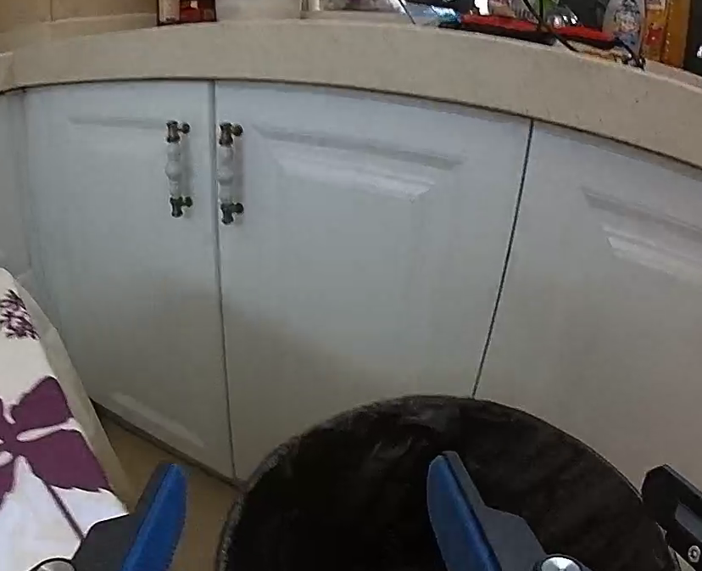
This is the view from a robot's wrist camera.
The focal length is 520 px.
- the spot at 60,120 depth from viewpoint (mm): 658
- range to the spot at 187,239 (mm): 643
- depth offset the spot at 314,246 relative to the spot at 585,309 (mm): 108
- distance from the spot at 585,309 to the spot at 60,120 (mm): 727
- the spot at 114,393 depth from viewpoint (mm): 889
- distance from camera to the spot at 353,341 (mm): 595
